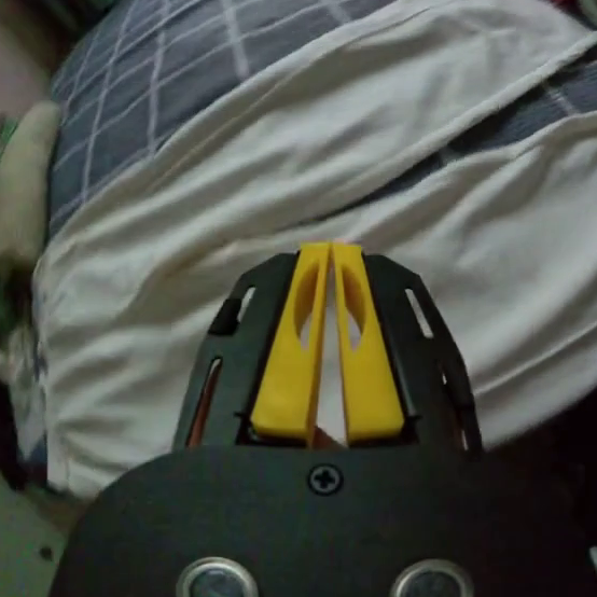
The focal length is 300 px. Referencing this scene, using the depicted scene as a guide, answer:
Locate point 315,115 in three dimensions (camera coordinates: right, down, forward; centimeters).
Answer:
(1.6, -21.4, 31.6)

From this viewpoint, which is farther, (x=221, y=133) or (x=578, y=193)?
(x=221, y=133)

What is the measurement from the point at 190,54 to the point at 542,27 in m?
0.651

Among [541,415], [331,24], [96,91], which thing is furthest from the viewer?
[96,91]

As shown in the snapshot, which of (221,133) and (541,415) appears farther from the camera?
(221,133)

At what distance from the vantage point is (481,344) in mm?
230

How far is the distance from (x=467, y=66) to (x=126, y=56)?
845 mm

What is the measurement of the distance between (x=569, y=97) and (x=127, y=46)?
1050 millimetres

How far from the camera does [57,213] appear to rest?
51.4cm

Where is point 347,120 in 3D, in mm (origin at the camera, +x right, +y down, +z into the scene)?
(53, -199, 299)

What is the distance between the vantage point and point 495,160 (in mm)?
242

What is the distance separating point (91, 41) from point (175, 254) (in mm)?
1315

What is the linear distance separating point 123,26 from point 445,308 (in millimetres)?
1291

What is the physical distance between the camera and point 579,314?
200 mm

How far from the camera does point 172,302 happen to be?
12.80 inches

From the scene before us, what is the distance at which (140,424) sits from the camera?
0.323 meters

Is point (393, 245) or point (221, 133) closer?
point (393, 245)

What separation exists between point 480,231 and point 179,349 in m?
0.327

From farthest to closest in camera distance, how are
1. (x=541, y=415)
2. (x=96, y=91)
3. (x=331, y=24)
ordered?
(x=96, y=91) → (x=331, y=24) → (x=541, y=415)

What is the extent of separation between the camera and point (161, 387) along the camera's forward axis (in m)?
0.320

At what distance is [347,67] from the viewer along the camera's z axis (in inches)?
12.40

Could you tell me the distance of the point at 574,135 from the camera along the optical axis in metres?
0.222

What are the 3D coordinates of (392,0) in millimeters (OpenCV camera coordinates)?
(151, -500, 335)
